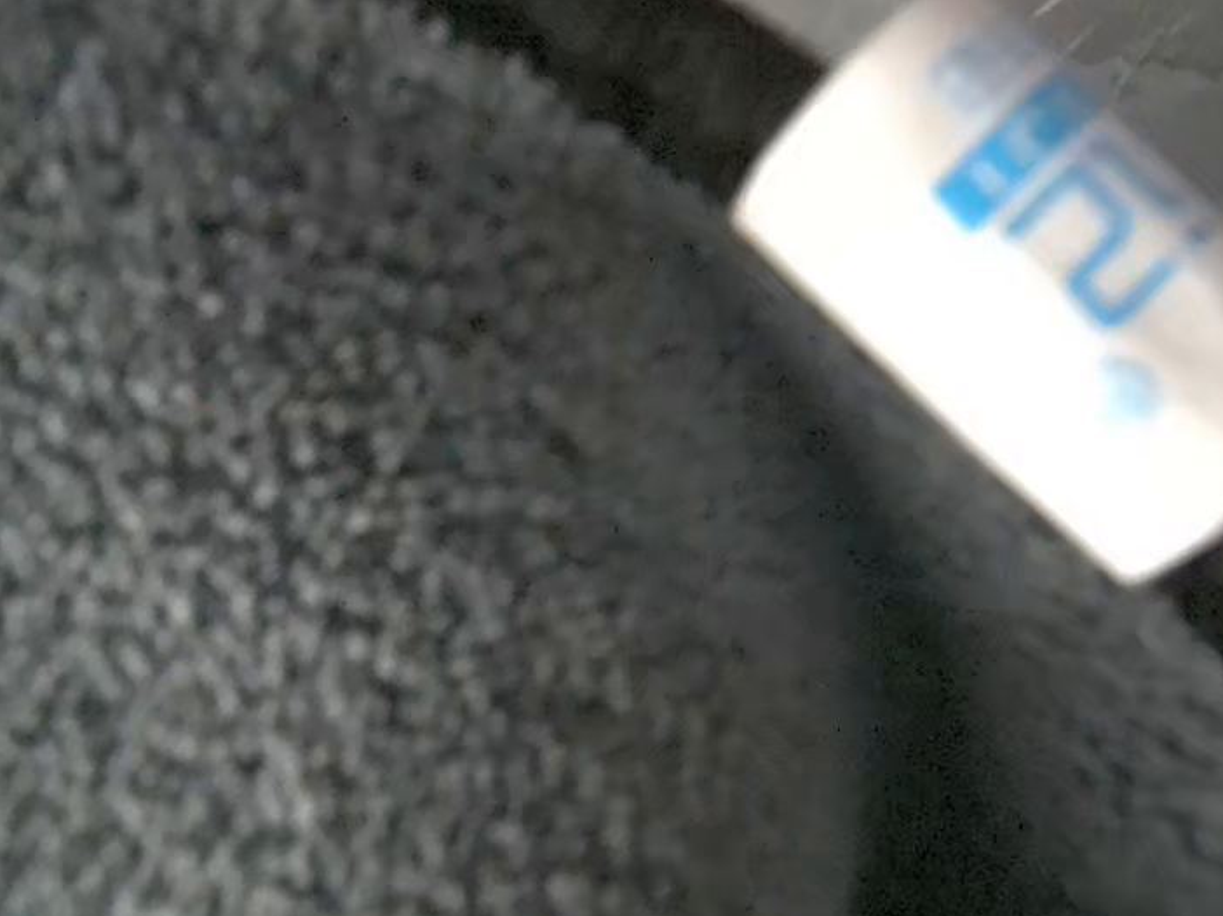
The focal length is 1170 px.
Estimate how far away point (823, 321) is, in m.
0.057
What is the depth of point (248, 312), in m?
0.053
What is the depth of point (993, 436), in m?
0.056
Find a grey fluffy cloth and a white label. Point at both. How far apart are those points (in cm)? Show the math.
Grey fluffy cloth: pixel (321, 565), depth ≈ 5.3 cm
White label: pixel (960, 208), depth ≈ 5.4 cm
Offset in the image plane ≈ 3.3 cm
Depth offset = 5.4 − 5.3 = 0.1 cm
Distance = √(offset in the image plane² + depth offset²) = √(3.3² + 0.1²) = 3.3 cm
